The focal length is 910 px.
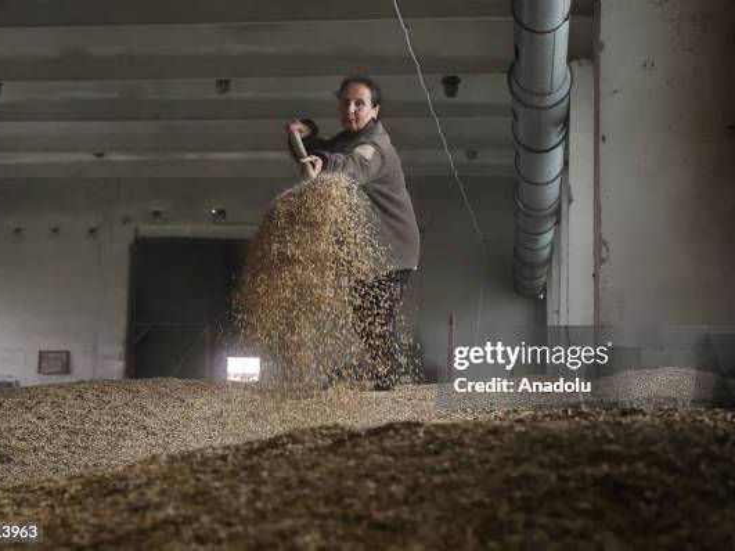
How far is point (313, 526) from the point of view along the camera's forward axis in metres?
1.20

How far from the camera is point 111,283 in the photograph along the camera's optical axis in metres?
11.4

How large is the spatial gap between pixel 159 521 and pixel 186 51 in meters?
6.12

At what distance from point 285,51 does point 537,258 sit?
3539 millimetres

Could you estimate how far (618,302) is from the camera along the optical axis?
433cm

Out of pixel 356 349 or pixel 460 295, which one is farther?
pixel 460 295

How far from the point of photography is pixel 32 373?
11.2 meters

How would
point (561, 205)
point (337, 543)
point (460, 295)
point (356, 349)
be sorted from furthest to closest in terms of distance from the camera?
point (460, 295) → point (561, 205) → point (356, 349) → point (337, 543)

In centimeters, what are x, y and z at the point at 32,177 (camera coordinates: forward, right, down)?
(1178, -434, -127)

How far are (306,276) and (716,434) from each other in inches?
76.5

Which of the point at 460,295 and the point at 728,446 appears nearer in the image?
the point at 728,446

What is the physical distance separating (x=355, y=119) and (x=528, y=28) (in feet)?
3.76

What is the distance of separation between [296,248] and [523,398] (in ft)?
3.11

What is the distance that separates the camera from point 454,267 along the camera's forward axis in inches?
430

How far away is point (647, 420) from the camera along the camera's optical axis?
1.67 meters

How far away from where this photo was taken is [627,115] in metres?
4.42

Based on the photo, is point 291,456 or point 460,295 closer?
point 291,456

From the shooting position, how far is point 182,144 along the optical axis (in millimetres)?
9752

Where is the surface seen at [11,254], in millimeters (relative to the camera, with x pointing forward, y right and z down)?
(11633, -4555, -275)

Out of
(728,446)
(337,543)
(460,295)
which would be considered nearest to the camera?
(337,543)

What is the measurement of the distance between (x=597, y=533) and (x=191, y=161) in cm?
1022

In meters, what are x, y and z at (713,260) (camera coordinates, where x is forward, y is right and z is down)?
(4.14, 1.57, -0.07)

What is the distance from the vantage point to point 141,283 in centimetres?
1150
